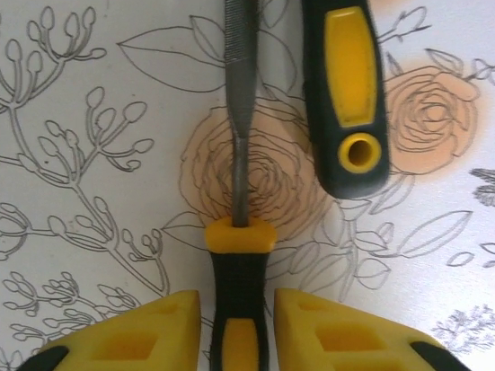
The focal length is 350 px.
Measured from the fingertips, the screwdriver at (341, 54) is 67 millimetres away.
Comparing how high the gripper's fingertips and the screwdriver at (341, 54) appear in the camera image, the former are lower.
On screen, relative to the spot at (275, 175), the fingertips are lower.
